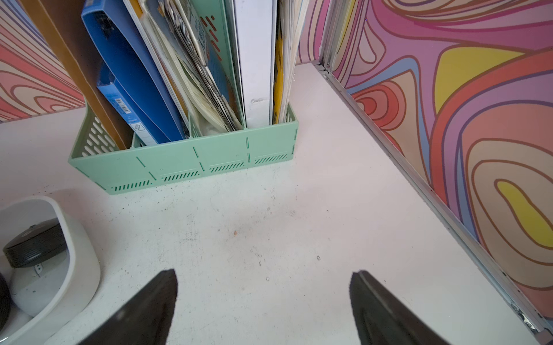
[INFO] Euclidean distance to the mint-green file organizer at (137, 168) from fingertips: 0.290 m.
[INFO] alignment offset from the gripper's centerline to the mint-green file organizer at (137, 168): Left 0.202 m, then down 0.040 m.
